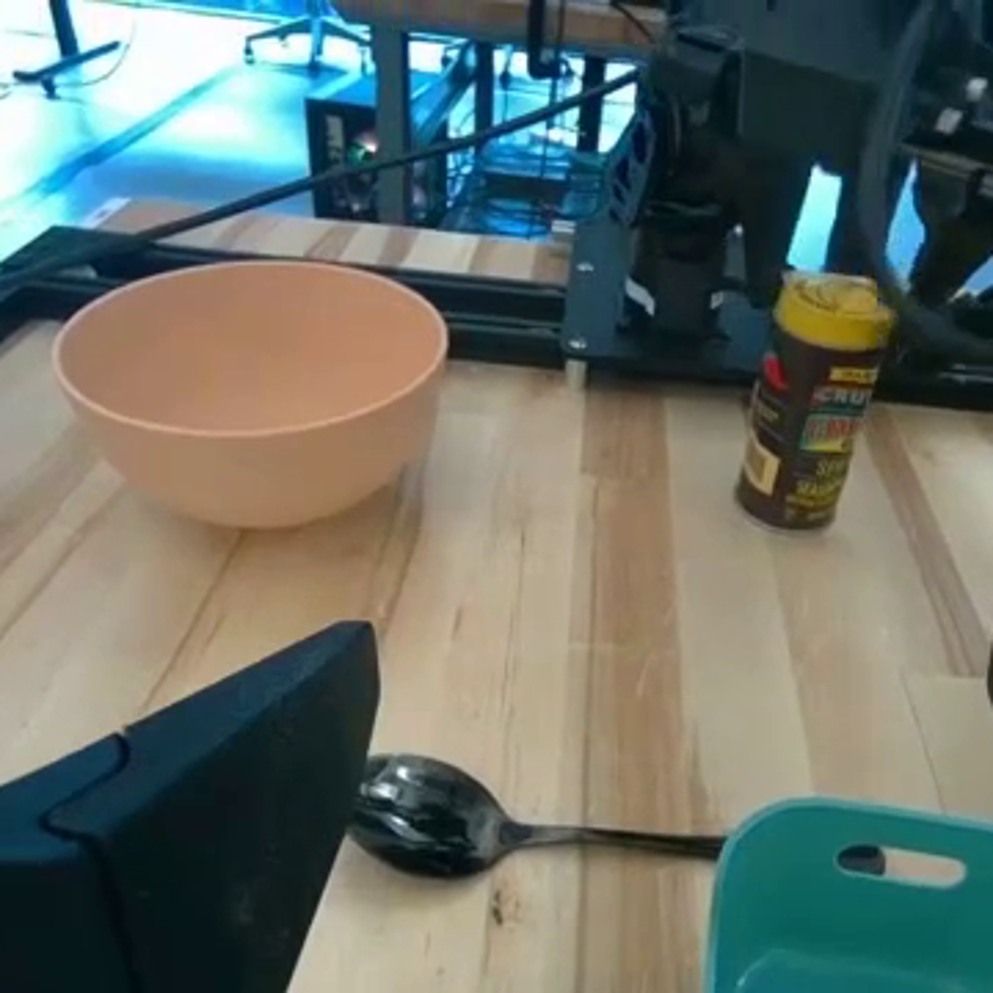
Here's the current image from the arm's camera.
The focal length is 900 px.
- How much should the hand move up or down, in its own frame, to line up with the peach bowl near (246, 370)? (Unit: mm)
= 28 down
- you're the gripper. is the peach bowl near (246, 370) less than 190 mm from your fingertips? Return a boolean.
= false
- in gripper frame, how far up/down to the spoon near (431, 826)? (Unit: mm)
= 120 down
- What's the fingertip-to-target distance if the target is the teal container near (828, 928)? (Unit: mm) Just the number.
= 171
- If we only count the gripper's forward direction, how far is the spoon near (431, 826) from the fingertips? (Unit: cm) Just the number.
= 11.5
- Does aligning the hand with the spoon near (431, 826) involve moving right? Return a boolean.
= false
